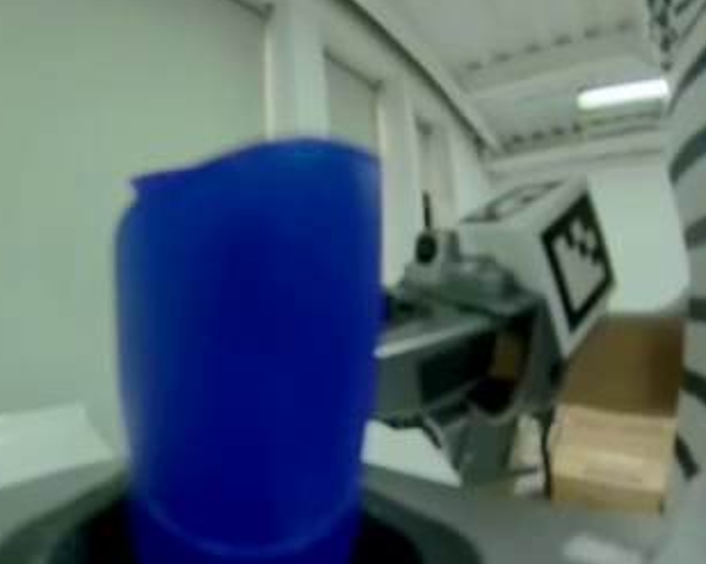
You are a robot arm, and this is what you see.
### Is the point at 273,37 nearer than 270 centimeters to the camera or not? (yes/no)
Yes

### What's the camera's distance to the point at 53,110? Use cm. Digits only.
67.9

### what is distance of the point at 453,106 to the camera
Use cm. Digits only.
284.1

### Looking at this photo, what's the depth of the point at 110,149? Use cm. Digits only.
83.7

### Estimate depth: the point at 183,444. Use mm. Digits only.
55

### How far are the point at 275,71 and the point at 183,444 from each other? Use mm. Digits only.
1673

